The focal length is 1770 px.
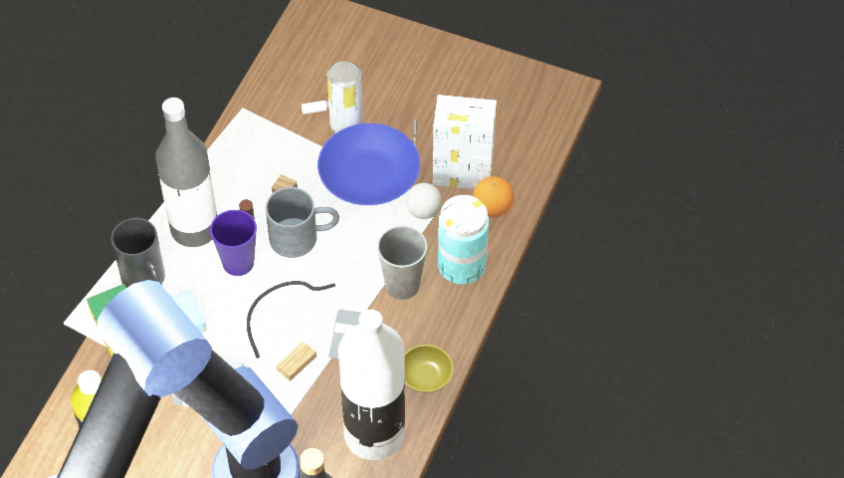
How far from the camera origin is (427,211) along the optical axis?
2.722 m

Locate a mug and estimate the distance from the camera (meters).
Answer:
(137, 252), 2.700 meters

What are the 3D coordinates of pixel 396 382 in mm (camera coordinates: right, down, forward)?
(-34, 193, 2374)

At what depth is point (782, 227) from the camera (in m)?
3.512

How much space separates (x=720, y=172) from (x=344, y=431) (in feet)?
4.422

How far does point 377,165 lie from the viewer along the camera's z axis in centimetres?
281.3

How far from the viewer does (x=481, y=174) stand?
2.762 metres

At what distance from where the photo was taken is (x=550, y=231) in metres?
3.504

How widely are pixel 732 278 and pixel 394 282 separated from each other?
3.406 feet

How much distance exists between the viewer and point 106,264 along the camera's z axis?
3.454 m

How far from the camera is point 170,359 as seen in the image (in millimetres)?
2021

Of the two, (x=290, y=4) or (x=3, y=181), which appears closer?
(x=290, y=4)

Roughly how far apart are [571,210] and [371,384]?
1265 millimetres

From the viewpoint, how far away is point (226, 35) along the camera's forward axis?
3786 mm

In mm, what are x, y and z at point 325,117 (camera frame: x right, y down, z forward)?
(-156, -198, 2877)

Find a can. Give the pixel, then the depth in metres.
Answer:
(344, 95), 2.762 metres

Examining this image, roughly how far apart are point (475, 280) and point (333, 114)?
364 millimetres

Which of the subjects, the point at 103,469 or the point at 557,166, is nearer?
the point at 103,469
